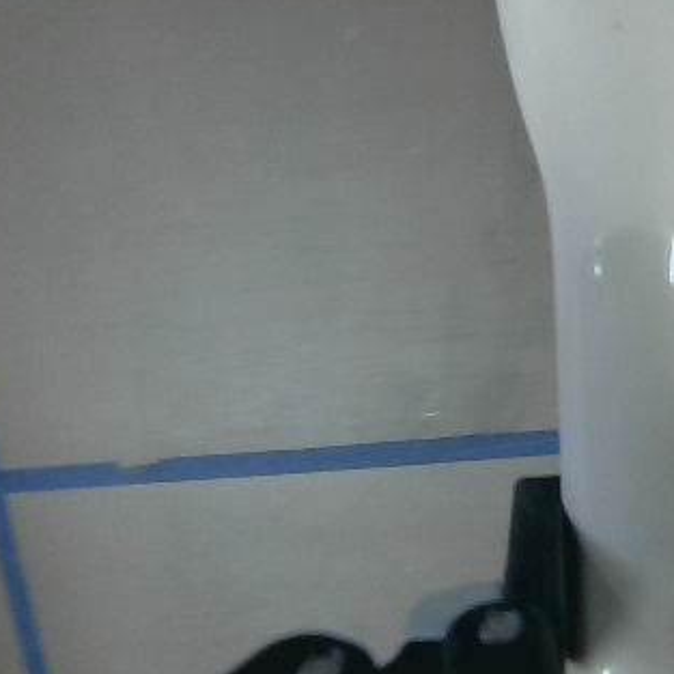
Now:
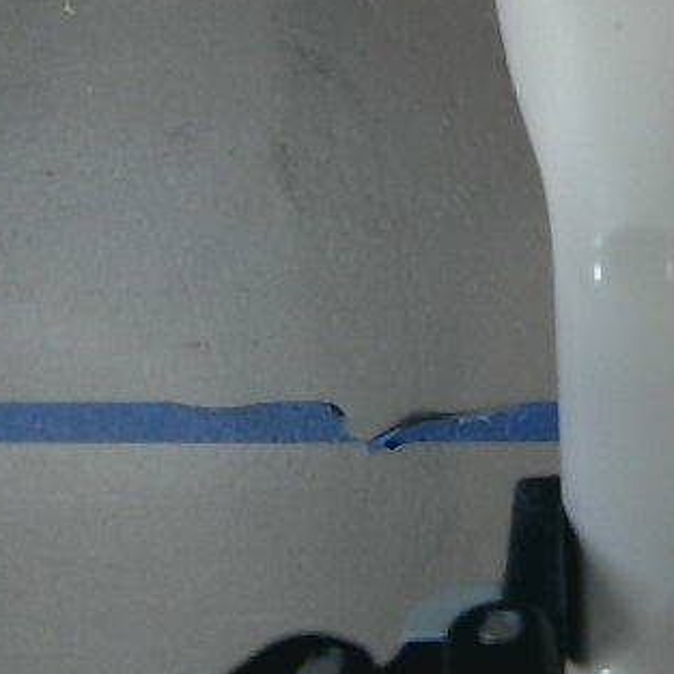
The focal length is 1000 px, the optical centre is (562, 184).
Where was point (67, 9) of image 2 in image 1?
out of view
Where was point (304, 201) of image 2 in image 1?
out of view
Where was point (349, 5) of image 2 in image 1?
out of view
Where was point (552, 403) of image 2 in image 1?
out of view
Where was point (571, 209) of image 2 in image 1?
moved
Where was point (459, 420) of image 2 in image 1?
out of view
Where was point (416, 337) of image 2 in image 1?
out of view
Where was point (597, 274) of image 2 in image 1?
moved
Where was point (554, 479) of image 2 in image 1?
on the gripper
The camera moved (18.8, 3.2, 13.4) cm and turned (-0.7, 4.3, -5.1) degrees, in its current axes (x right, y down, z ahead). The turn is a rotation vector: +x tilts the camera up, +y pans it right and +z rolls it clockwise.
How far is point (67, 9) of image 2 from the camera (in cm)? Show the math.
In image 1: out of view, so can't triangulate
Estimated depth ≈ 20.3 cm
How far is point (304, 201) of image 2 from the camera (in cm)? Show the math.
In image 1: out of view, so can't triangulate
Estimated depth ≈ 21.1 cm
